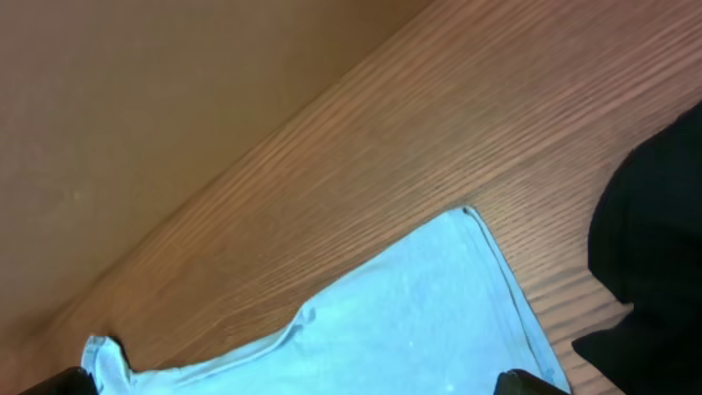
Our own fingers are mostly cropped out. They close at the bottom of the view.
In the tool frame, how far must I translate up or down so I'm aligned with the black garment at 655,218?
Move 30 mm down.
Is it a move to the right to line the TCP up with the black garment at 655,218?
yes
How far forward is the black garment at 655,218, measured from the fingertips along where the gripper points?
177 mm ahead.
